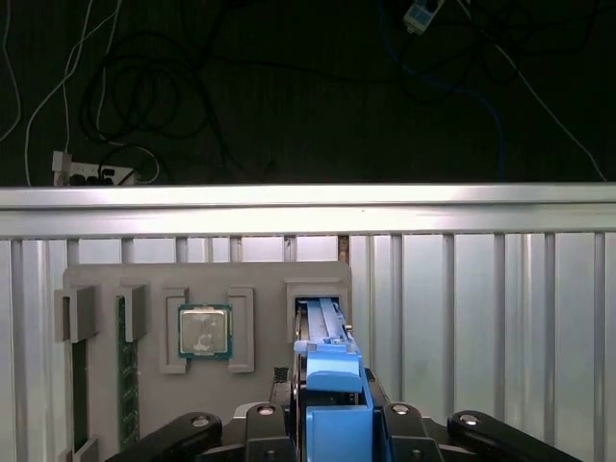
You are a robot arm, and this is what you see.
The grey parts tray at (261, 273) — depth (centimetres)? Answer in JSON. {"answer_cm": 27.2}
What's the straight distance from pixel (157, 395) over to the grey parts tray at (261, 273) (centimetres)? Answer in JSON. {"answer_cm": 11.4}
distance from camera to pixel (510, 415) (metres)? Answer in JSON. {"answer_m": 0.291}
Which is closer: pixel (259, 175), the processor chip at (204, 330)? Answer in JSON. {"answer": "processor chip at (204, 330)"}
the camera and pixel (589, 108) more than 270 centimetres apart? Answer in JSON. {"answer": false}
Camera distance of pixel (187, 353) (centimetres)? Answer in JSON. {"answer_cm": 26.1}
